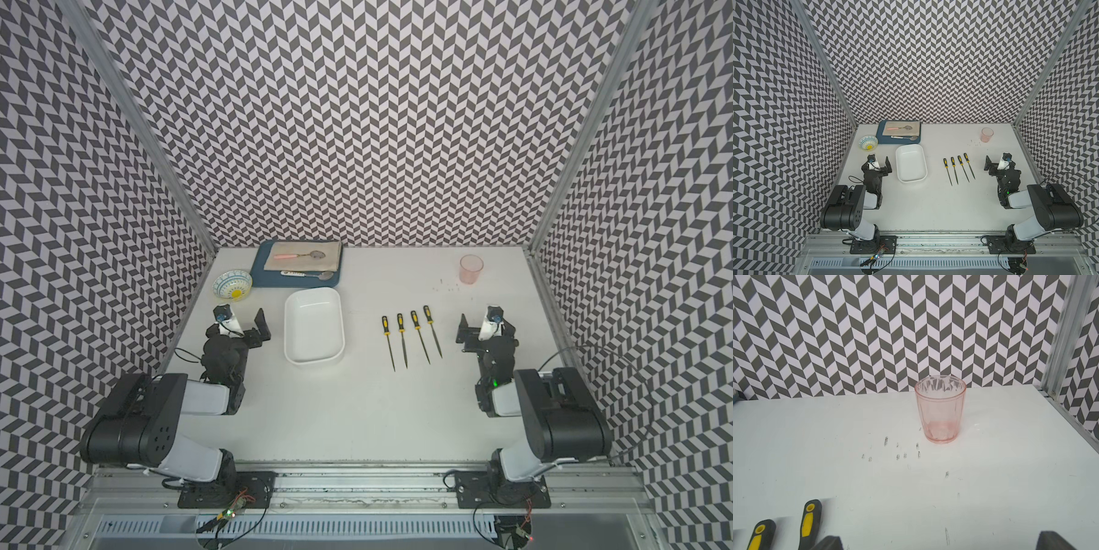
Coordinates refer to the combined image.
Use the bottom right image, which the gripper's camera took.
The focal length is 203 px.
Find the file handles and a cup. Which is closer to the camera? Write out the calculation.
File handles: pixel (754, 545), depth ≈ 19.1 cm
Cup: pixel (941, 413), depth ≈ 28.0 cm
Depths: 19.1 < 28.0
Answer: file handles
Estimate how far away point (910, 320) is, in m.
0.405
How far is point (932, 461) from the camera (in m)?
0.287
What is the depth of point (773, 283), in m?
0.362
